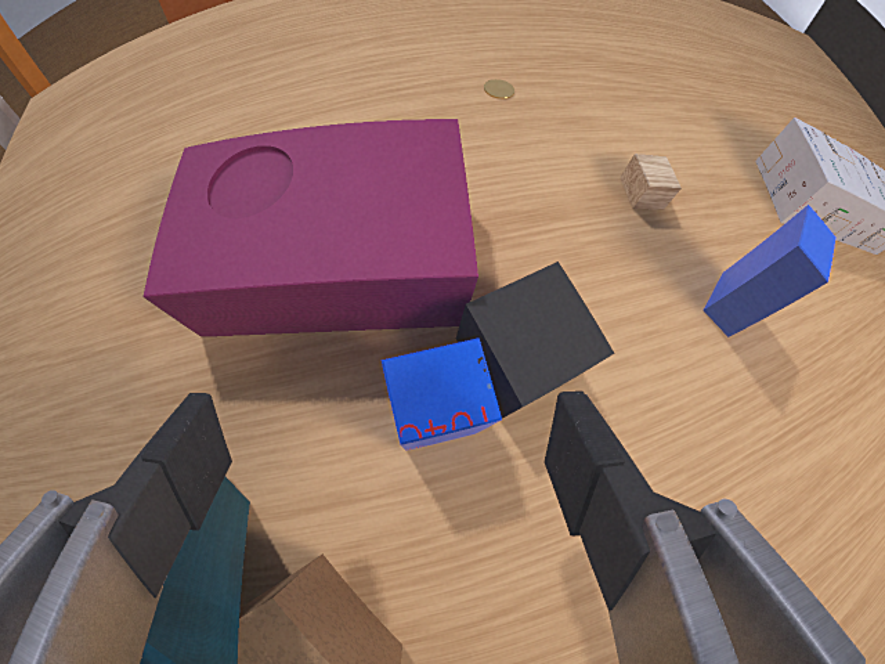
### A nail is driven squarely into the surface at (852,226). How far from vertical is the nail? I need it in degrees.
90°

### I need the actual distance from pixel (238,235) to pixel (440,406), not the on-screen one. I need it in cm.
11.2 centimeters

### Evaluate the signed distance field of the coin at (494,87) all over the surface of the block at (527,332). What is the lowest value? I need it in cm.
16.6 centimeters

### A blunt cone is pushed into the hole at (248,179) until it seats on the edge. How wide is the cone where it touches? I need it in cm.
4.4 centimeters

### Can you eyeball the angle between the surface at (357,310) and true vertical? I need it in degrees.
0°

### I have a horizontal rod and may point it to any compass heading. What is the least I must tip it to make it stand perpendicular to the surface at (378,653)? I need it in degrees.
0°

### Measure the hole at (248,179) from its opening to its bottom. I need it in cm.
0.3 centimeters

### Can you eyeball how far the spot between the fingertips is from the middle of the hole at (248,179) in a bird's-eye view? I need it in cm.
13.4 centimeters

